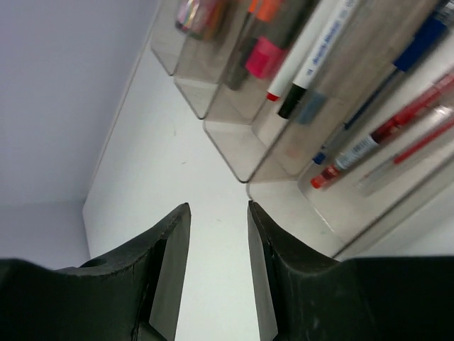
Only counting the approach direction, the blue pen @ [437, 24] is forward of the fingertip plane by 3 in.
For the fingers to line up with the blue pen @ [437, 24], the hand should shift 5 in to the right.
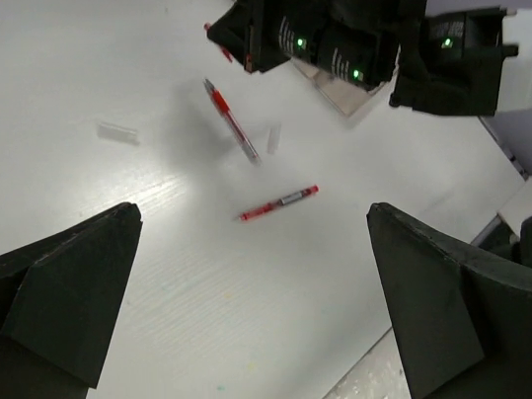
Only counting the approach direction, the red pen @ [218, 100] is forward of the fingertip plane by 12 in.
For the fingers to line up with the red pen @ [218, 100], the hand should shift 2 in to the left.
